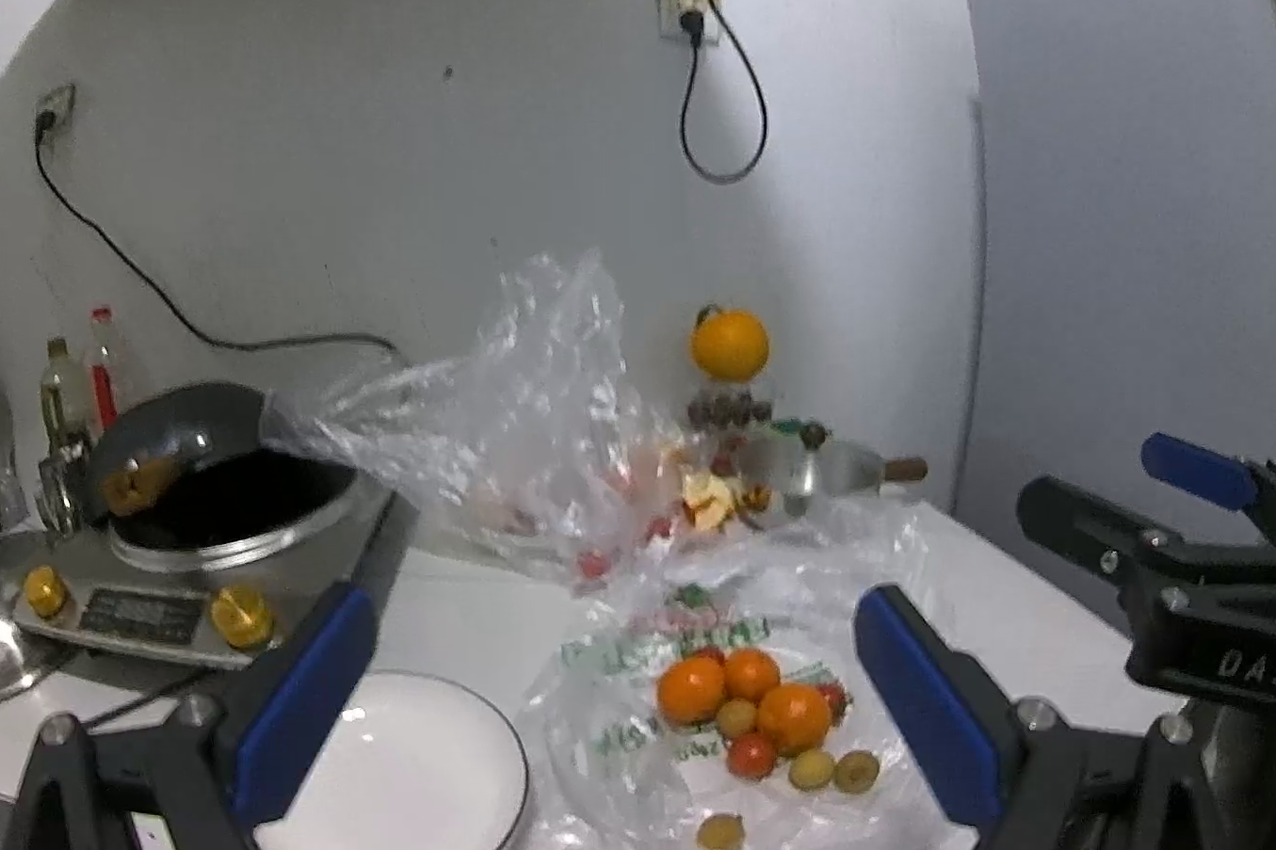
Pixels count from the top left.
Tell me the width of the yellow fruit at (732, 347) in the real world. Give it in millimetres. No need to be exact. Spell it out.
ninety-seven millimetres
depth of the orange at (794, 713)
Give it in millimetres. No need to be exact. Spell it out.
two hundred ninety-one millimetres
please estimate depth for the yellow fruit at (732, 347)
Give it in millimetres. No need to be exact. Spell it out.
six hundred eighty millimetres
